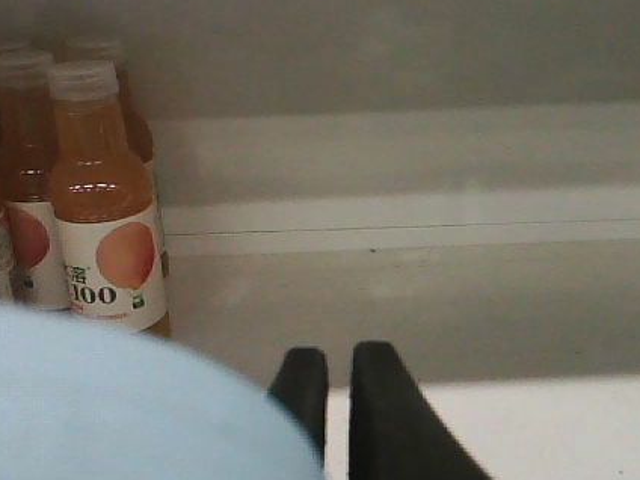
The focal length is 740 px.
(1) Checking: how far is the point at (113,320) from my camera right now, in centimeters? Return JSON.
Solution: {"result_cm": 47.5}
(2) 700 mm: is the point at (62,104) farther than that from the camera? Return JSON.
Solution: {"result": false}
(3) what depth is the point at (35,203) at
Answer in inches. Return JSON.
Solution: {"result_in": 19.7}
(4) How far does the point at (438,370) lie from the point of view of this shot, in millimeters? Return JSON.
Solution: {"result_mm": 477}
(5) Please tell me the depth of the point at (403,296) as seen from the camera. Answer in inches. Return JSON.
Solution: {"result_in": 21.9}
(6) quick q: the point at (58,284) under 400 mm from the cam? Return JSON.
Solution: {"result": false}
